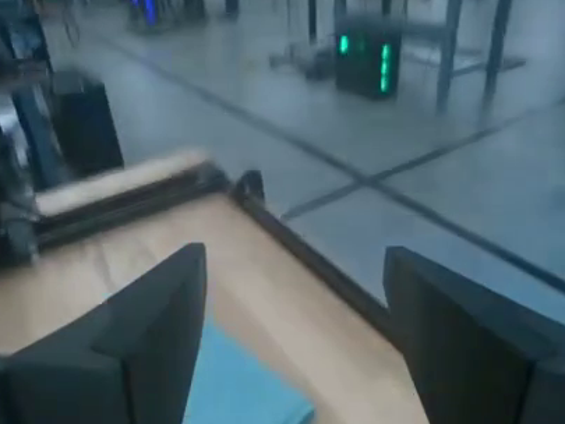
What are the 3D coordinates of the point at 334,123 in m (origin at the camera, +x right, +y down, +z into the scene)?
(0.340, -0.595, 3.056)

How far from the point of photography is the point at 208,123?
3223 millimetres

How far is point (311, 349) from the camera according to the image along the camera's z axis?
48.7 centimetres

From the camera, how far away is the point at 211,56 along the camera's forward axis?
15.111ft

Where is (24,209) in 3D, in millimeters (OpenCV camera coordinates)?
(-390, -3, 662)

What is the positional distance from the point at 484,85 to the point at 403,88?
1.907ft

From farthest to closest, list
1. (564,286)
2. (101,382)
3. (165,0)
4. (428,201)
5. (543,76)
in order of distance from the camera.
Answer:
(165,0) > (543,76) > (428,201) > (564,286) > (101,382)

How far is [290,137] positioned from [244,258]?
238.3 centimetres

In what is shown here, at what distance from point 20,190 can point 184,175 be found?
265 millimetres

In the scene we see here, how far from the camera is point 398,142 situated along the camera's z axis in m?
2.74

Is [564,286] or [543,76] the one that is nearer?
[564,286]

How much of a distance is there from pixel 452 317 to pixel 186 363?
1.97 inches

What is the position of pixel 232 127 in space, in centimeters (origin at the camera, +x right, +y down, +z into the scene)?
(-35.5, -59.0, 314.6)

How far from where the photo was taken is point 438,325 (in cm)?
8.3

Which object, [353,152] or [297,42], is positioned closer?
[353,152]

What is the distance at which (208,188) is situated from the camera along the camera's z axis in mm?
770

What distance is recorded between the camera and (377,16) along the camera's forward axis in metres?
3.37

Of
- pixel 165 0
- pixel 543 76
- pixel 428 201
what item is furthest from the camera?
pixel 165 0

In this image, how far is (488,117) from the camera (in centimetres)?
295.0

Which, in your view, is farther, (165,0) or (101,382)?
(165,0)

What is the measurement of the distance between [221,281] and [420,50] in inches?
131.91

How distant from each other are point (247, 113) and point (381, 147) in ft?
3.59

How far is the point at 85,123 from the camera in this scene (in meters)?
2.35
